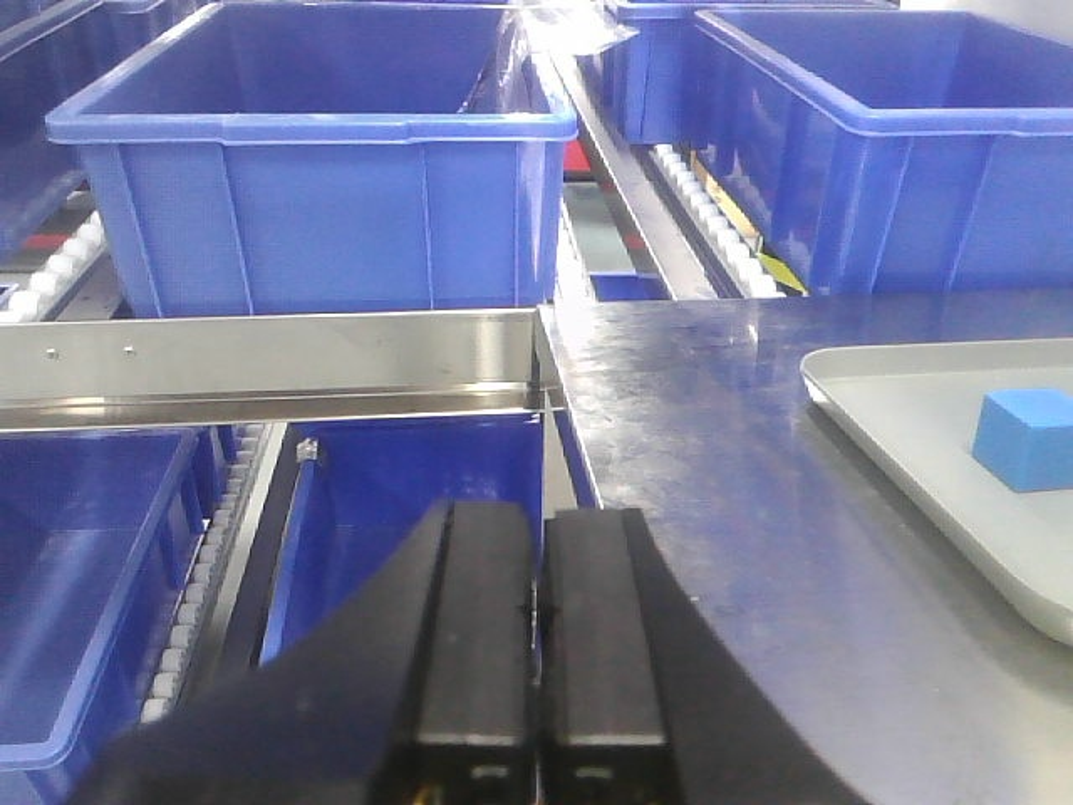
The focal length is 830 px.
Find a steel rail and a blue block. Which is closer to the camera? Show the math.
Steel rail: at (270, 359), depth ≈ 63.8 cm
Blue block: at (1026, 440), depth ≈ 36.9 cm
Depths: 36.9 < 63.8
Closer: blue block
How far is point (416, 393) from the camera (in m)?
0.664
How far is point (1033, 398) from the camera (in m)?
0.390
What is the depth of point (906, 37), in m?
0.974
